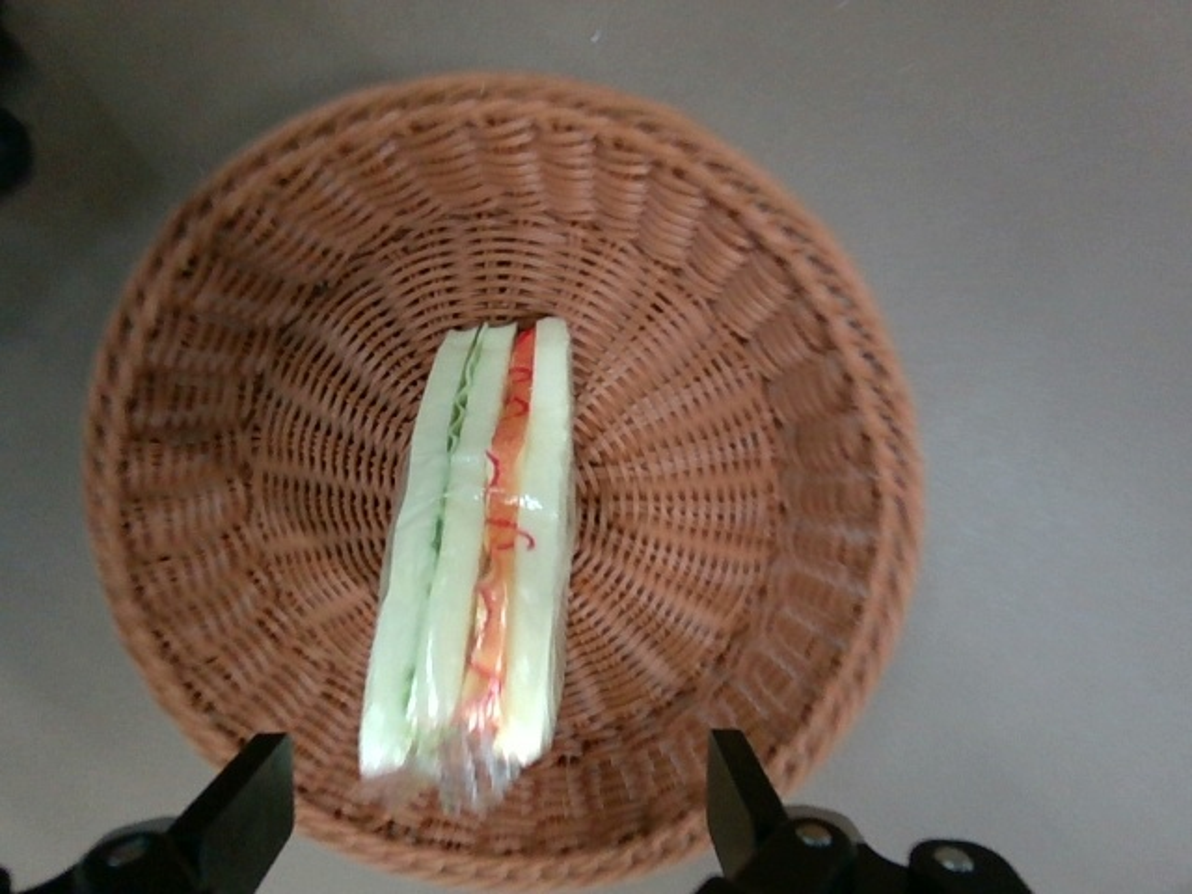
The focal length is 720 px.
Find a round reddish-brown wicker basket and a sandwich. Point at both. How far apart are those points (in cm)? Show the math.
Round reddish-brown wicker basket: pixel (745, 338), depth ≈ 27.2 cm
Sandwich: pixel (472, 578), depth ≈ 20.3 cm
Offset in the image plane ≈ 12.0 cm
Depth offset = 27.2 − 20.3 = 6.9 cm
Straight-line distance = √(offset in the image plane² + depth offset²) = √(12.0² + 6.9²) = 13.8 cm
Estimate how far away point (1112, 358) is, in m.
0.283
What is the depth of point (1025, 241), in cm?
27.7
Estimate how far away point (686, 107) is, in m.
0.274
